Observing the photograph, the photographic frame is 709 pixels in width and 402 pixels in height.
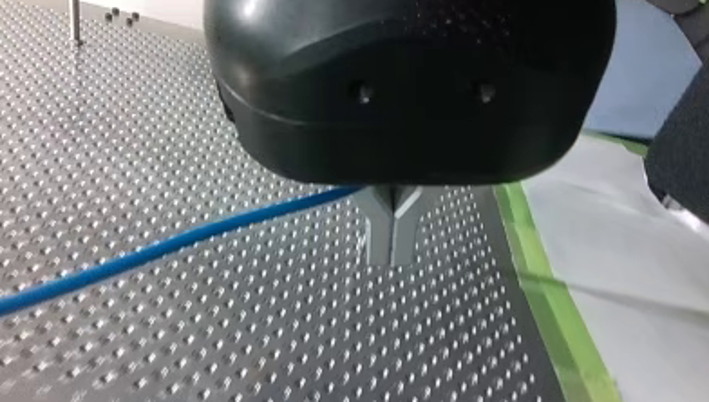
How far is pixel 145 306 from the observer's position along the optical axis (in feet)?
1.27

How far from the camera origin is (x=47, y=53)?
0.67 metres

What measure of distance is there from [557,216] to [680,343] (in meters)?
0.20

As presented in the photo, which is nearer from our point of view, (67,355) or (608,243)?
(67,355)

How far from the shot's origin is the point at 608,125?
38.48 inches

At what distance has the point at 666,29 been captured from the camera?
120.1cm

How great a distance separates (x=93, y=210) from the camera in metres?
0.46

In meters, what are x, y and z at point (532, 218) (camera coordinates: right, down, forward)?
(0.208, 0.020, 0.643)

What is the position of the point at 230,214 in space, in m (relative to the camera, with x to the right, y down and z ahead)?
(-0.113, 0.012, 0.499)

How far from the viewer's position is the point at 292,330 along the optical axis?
404 millimetres

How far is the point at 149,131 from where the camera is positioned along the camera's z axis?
0.58 m

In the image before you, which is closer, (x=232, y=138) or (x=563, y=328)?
(x=563, y=328)

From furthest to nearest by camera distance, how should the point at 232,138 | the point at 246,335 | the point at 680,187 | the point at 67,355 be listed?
1. the point at 680,187
2. the point at 232,138
3. the point at 246,335
4. the point at 67,355

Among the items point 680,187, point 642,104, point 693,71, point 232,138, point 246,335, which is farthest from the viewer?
point 693,71

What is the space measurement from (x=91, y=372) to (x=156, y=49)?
0.54 meters

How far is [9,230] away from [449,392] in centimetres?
35.1

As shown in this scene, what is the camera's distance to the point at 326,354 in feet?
1.29

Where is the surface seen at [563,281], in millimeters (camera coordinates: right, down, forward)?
(209, 81, 549)

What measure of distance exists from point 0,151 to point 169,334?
0.26 metres

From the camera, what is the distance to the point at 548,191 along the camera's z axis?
71.7 centimetres

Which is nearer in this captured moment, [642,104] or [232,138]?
[232,138]

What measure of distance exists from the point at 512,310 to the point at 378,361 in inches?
6.04

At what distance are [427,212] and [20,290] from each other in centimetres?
37.7
